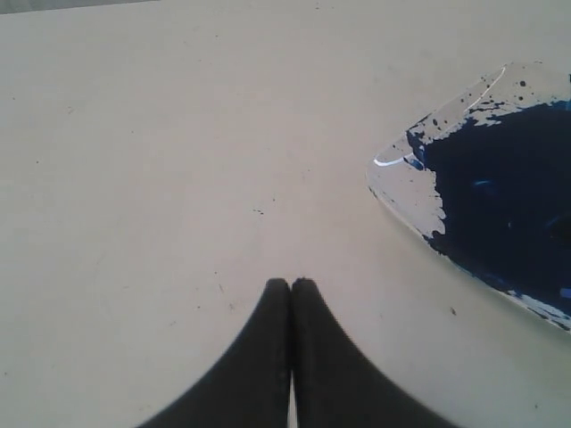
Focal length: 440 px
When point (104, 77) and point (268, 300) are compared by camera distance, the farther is point (104, 77).
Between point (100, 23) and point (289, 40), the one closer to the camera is point (289, 40).
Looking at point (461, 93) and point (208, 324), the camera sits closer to point (208, 324).
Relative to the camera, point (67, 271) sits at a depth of 29.5cm.
